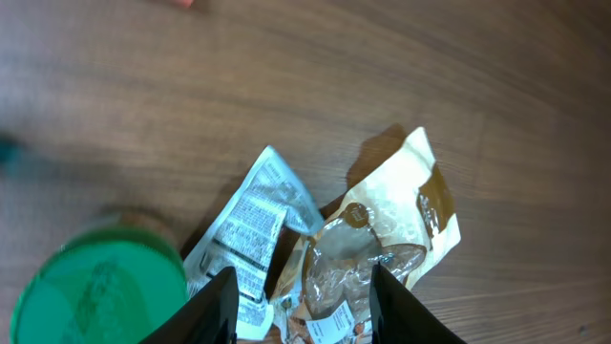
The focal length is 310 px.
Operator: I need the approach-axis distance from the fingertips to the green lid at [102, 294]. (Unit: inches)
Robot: 1.0
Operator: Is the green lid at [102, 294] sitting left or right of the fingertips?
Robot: left
